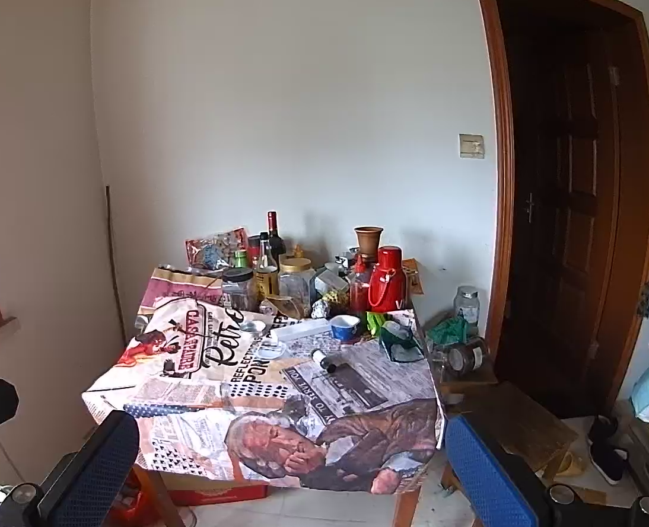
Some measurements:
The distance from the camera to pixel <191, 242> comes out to 4.4 ft.
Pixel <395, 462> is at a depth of 2.0 ft.
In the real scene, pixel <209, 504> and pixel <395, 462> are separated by 3.0 ft, point to point.
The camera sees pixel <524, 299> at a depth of 7.2 ft.
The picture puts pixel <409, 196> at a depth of 4.1 ft.
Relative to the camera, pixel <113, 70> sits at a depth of 3.8 ft.
